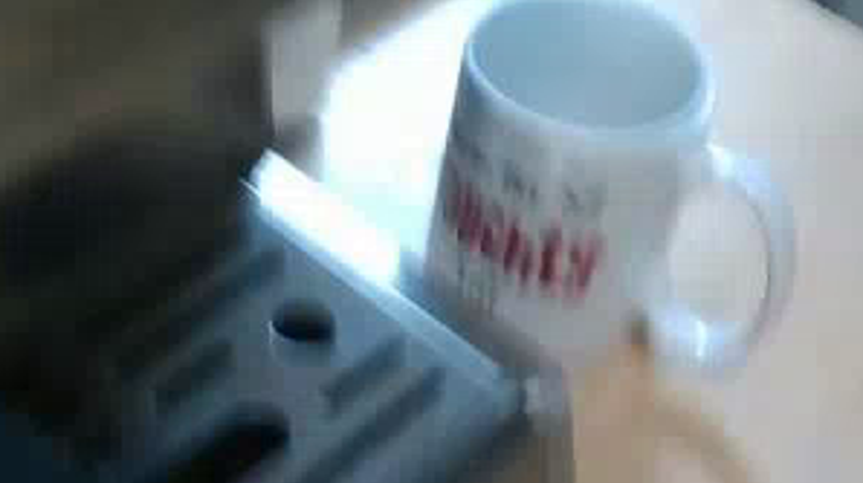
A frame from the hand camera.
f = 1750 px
Width across the white mug, please. Report lengths in metres. Answer in JSON.
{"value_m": 0.107}
How far is the white mug from where the picture was taken, in metres? Answer in JSON.
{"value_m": 0.517}
